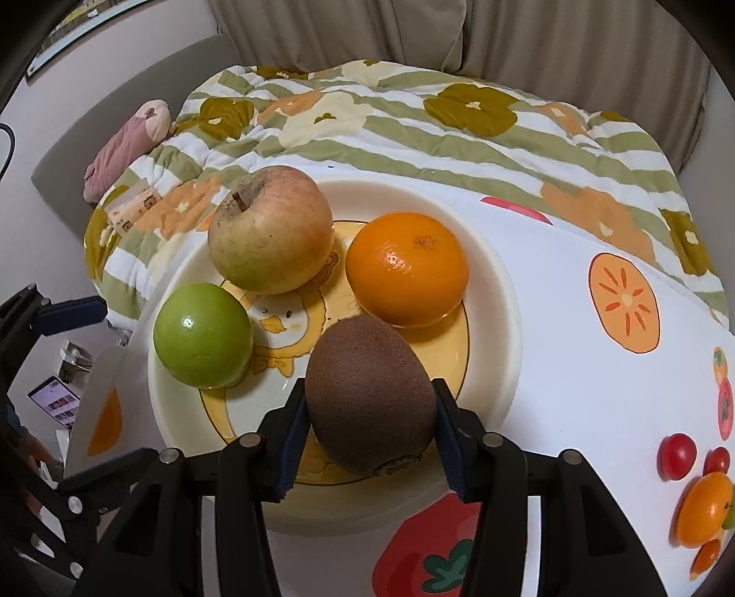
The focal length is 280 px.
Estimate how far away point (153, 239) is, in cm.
48.6
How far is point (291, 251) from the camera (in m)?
0.123
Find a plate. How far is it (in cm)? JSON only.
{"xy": [501, 322], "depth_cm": 11.7}
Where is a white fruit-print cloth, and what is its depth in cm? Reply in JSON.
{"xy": [597, 391], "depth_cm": 12.1}
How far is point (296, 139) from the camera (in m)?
0.601
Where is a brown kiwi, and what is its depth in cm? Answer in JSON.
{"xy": [370, 395], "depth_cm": 9.3}
